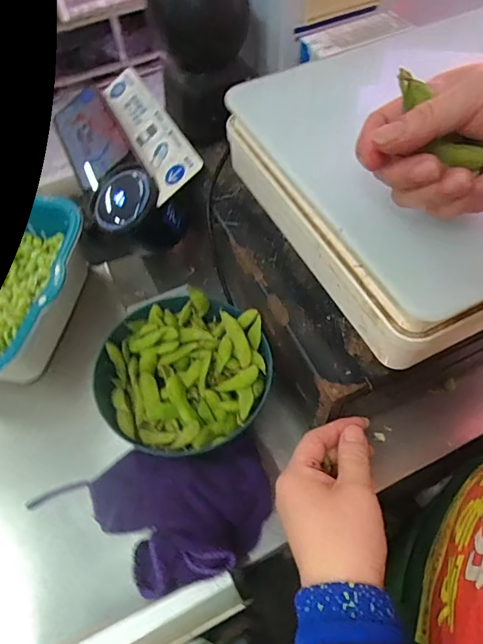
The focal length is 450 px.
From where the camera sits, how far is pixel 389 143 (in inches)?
9.21

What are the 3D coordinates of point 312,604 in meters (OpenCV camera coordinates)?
(0.038, 0.150, 0.238)

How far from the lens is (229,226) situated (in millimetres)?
425

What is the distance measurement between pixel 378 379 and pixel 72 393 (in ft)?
1.06

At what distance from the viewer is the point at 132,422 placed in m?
0.38

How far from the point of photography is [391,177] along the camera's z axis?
249 millimetres

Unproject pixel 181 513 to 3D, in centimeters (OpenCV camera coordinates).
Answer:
(-4.5, 14.4, 33.4)

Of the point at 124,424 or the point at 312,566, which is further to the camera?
the point at 124,424

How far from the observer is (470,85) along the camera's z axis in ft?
0.73

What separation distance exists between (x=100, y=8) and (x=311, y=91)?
2.01m

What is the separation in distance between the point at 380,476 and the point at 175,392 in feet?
0.69

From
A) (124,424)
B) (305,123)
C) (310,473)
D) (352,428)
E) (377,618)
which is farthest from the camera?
(305,123)

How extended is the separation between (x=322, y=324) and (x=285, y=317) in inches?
1.21

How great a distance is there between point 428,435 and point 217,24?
1.417ft

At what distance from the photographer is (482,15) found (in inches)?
16.20

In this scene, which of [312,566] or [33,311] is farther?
[33,311]

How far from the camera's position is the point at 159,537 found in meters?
0.34

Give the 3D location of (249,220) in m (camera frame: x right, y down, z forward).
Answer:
(0.007, -0.097, 0.424)

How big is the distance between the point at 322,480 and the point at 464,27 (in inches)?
16.75

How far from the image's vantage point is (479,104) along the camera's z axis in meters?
0.22

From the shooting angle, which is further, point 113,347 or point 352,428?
point 113,347

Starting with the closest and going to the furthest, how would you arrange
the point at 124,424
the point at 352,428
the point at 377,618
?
the point at 377,618, the point at 352,428, the point at 124,424

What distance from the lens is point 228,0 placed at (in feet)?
1.30
